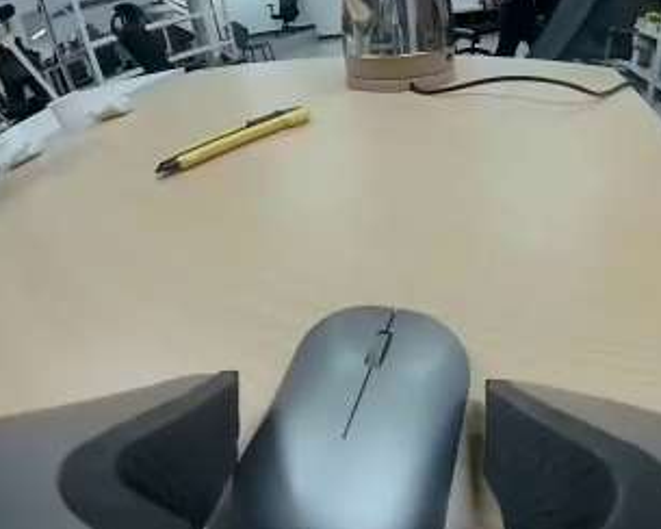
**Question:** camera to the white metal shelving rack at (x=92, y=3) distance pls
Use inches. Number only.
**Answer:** 81.9

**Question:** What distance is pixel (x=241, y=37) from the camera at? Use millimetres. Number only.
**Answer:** 3829

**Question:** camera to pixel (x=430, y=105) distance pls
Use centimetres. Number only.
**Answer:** 31.6

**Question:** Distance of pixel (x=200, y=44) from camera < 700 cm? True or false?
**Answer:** true

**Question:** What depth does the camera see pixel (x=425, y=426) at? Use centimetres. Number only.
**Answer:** 8.0

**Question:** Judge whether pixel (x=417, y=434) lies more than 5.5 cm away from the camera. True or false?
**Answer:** true

